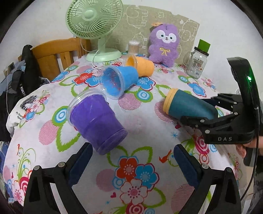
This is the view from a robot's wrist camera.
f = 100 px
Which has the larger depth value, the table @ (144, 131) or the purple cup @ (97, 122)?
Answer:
The table
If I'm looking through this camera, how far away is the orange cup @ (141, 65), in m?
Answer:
Around 0.255m
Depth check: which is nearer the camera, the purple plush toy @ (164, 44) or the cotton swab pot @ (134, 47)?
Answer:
The purple plush toy
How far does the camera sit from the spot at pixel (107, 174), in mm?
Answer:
Around 133mm
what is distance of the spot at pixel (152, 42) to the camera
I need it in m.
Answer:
Around 0.369m
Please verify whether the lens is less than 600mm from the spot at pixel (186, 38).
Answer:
Yep
